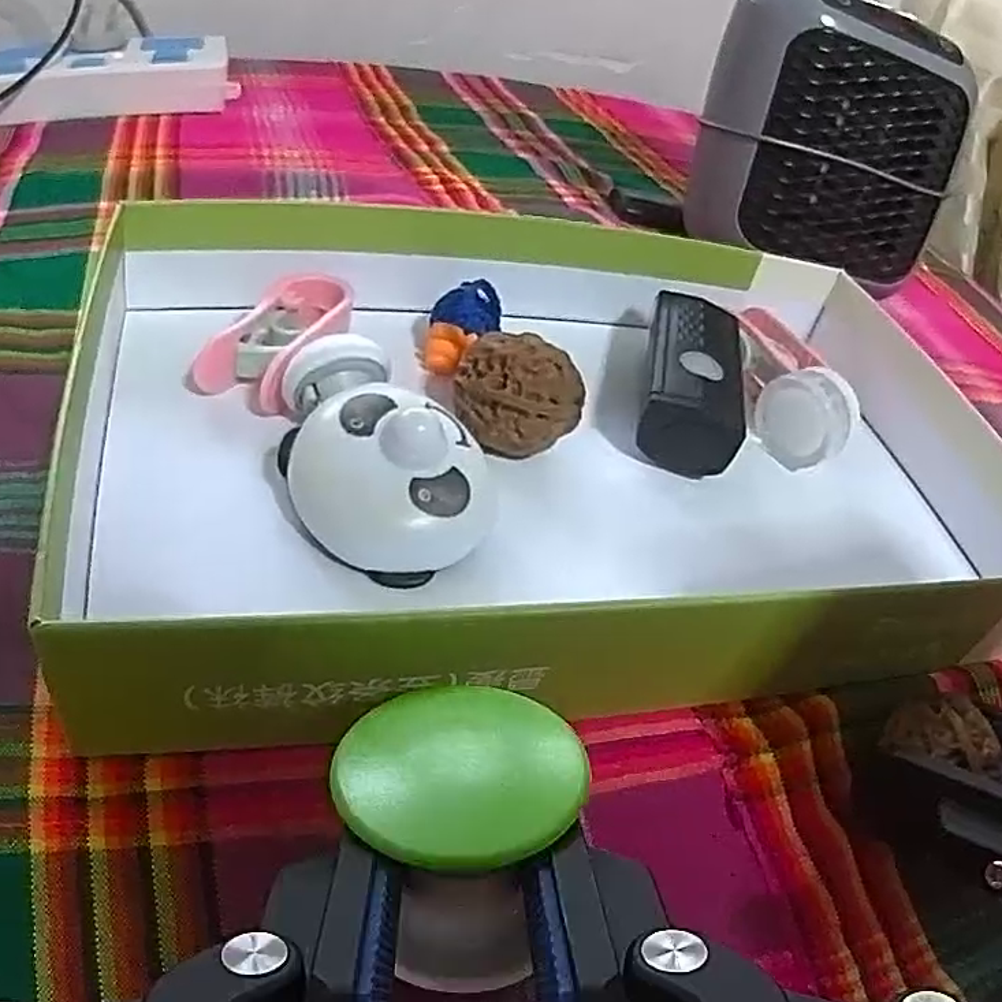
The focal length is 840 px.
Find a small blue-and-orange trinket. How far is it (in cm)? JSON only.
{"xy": [462, 317], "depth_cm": 21.9}
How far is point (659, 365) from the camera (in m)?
0.212
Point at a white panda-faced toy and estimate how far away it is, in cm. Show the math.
Pixel: (384, 479)
Endpoints: (309, 535), (433, 400)
Apparent span = sqrt((433 - 309)**2 + (535 - 400)**2) = 183 px
Real span ~ 3.8 cm
Distance from the camera = focal length * real span / apparent span = 840 * 3.8 / 183 = 17.4 cm
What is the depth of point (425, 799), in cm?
10.0
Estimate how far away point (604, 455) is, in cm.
21.5
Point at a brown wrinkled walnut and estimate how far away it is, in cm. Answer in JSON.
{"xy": [517, 393], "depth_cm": 19.3}
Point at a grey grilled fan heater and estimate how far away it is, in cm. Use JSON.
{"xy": [835, 123], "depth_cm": 26.8}
